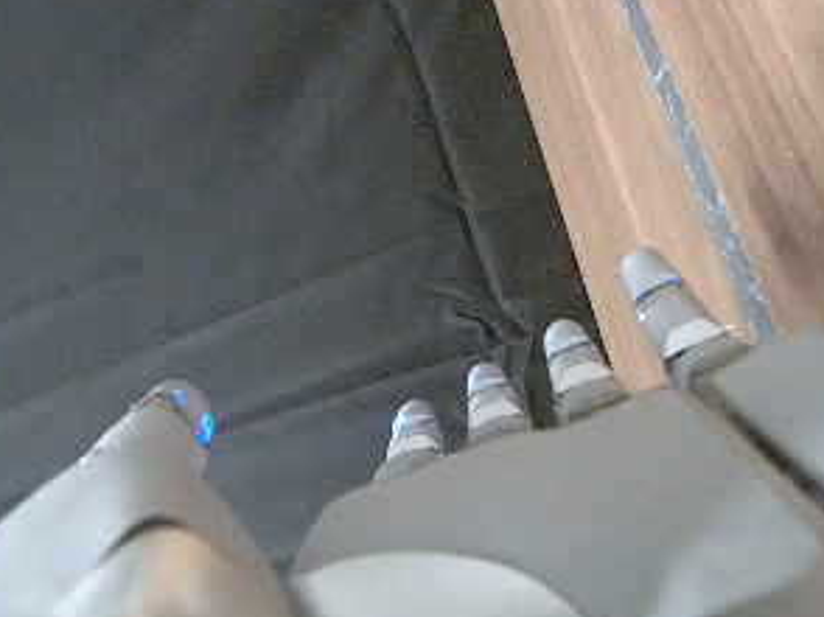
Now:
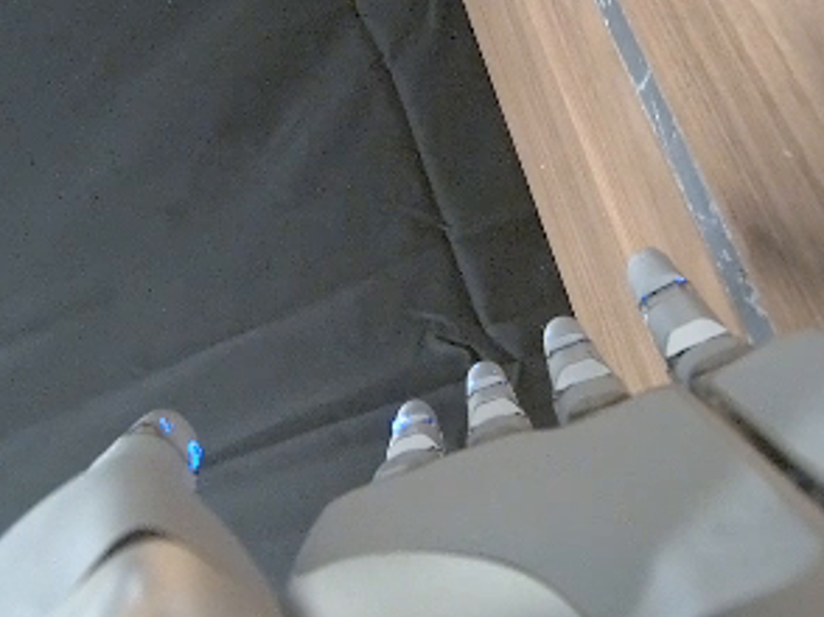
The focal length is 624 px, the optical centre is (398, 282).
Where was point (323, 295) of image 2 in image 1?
[343, 267]
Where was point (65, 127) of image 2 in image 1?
[93, 96]
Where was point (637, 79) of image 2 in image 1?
[653, 71]
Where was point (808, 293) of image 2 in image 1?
[804, 284]
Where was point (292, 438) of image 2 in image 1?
[312, 404]
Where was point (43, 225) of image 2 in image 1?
[72, 192]
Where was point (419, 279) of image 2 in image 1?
[436, 253]
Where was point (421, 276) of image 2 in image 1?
[438, 250]
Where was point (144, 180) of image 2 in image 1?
[169, 150]
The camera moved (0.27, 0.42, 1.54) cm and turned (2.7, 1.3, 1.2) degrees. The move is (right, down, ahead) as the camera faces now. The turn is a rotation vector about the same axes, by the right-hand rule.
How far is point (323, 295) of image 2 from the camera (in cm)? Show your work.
Match in image 1: (343, 267)
Lens distortion: small
With the camera's turn undone = (343, 267) rotated by (-2.7, -1.3, -1.2) degrees = (329, 298)
Disparity in x = 329 − 323 = 6 px, too small to triangulate
Depth ≈ 52.9 cm
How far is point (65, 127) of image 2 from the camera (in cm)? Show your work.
Match in image 1: (93, 96)
Lens distortion: small, but non-square pixels can throw off triangulation
Depth ≈ 66.4 cm
